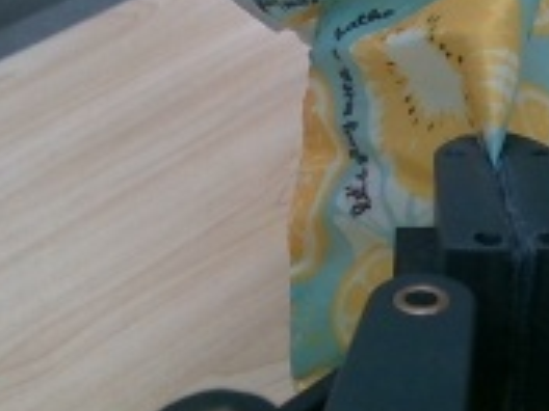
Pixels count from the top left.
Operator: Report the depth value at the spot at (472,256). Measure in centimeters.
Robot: 7.8 cm
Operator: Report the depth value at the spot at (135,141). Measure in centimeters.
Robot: 33.7 cm
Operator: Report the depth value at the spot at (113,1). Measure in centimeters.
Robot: 141.3 cm
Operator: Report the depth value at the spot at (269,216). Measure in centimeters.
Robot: 29.0 cm
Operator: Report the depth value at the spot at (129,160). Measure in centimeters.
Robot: 33.1 cm
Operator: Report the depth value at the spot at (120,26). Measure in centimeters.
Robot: 39.5 cm
